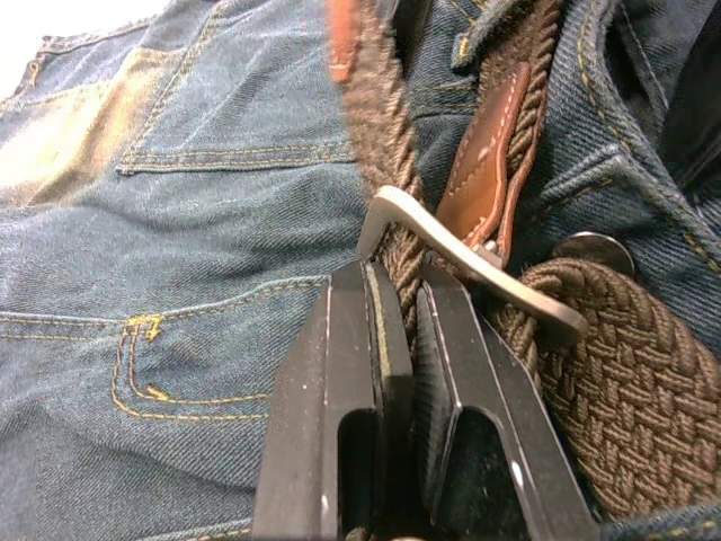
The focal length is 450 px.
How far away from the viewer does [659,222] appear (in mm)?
87

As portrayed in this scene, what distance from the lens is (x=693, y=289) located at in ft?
0.286

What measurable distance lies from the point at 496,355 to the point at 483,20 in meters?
0.090

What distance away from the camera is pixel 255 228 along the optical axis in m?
0.166

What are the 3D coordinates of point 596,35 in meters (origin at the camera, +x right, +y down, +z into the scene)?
(0.051, -0.050, 0.093)

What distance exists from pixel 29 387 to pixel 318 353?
0.166 metres

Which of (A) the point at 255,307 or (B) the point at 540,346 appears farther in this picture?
(A) the point at 255,307

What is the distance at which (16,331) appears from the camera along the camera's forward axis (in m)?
0.189

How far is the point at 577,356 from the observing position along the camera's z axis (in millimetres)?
78

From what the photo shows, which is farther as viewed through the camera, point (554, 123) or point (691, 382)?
point (554, 123)

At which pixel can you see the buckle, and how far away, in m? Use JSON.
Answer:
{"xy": [473, 254], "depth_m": 0.072}

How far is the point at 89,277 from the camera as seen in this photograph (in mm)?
194

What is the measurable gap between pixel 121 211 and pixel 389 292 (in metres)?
0.190

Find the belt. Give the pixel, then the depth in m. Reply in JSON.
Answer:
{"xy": [596, 384], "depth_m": 0.076}

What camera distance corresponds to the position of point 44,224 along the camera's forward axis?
0.754 feet

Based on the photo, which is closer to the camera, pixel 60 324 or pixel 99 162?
pixel 60 324

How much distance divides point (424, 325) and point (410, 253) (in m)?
0.014

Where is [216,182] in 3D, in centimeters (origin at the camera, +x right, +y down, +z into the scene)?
(-6.4, -3.9, 20.0)

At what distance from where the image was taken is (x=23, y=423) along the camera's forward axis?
6.47 inches
